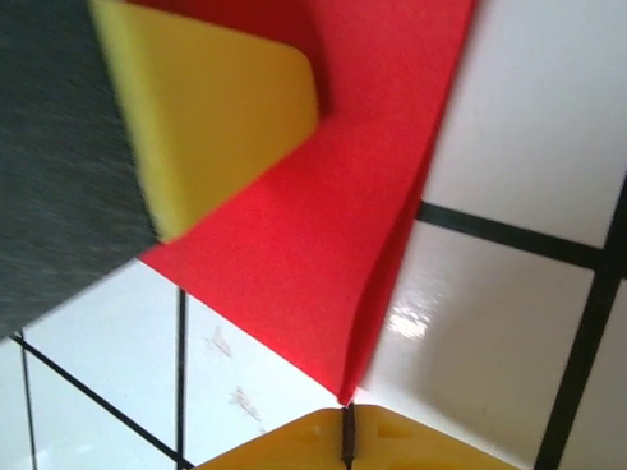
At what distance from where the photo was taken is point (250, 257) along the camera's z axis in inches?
4.88

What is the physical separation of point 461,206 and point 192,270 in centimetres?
7.8

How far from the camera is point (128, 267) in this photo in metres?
0.157

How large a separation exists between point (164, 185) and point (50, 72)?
2.1 centimetres

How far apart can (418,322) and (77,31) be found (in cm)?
7.6

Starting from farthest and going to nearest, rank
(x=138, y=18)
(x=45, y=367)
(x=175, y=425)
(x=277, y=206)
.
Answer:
(x=45, y=367), (x=175, y=425), (x=277, y=206), (x=138, y=18)

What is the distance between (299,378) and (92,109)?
0.078 meters

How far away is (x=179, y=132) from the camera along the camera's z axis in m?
0.077

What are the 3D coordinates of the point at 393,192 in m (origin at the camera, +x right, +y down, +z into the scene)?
(0.016, -0.008, 0.098)

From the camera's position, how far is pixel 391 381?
10.7cm

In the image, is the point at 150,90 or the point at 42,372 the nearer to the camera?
the point at 150,90

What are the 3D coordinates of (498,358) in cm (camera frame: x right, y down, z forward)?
(3.4, 2.3, 9.1)

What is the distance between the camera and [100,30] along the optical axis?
7.0cm

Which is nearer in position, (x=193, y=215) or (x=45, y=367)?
(x=193, y=215)

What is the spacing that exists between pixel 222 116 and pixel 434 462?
0.201ft

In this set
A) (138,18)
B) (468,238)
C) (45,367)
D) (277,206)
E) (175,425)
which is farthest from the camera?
(45,367)

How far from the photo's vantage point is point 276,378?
0.128 meters

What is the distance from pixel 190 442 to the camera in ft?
0.512

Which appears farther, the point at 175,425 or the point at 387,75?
the point at 175,425

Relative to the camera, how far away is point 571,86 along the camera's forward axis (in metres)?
0.076

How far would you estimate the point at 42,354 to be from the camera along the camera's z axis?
206mm

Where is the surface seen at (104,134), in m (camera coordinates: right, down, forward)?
(-0.030, -0.014, 0.074)

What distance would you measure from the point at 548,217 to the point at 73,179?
74mm
